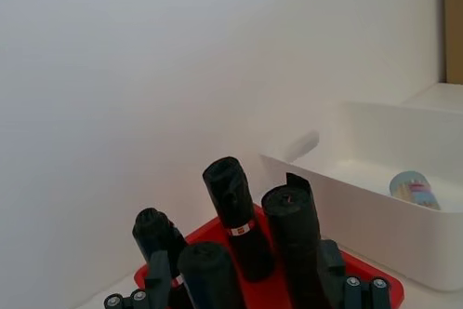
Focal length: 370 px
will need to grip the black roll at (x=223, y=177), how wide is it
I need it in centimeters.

3.8 centimeters.

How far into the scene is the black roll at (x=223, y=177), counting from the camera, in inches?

15.2 inches.

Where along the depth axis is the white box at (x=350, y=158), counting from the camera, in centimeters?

63.9 centimeters.

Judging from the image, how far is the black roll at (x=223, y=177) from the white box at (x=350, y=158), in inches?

13.1 inches.

